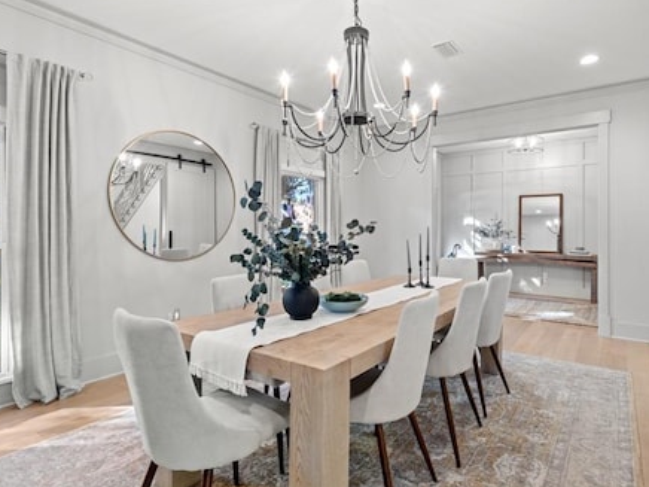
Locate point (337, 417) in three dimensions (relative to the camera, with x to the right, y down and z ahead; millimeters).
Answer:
(54, 609, 1430)

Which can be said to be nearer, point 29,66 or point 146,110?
point 29,66

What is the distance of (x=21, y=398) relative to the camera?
2933mm

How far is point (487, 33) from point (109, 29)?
2.98 metres

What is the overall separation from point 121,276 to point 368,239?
3.44 metres

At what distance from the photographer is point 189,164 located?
3.91 meters

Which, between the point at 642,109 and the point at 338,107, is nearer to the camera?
the point at 338,107

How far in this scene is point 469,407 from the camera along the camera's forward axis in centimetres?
269

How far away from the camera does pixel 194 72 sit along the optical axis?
3887 millimetres

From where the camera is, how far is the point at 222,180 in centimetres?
417

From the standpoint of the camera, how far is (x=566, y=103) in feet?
14.1

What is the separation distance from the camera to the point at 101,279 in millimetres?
3385

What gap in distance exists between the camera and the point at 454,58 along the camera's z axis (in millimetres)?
3456

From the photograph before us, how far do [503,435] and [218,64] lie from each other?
3.81 m

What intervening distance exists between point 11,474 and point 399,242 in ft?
15.0

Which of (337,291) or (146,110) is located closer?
(337,291)

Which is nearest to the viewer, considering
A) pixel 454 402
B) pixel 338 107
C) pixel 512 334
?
pixel 338 107

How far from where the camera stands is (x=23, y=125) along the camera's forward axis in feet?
9.36

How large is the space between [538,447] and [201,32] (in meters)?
3.67

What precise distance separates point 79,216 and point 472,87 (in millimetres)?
3893

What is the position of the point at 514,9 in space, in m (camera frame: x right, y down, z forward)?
(1.34, -1.65, 2.63)

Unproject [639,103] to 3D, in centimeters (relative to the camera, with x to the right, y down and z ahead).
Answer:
(334, -148, 387)

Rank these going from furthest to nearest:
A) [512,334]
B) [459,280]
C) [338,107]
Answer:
[512,334], [459,280], [338,107]
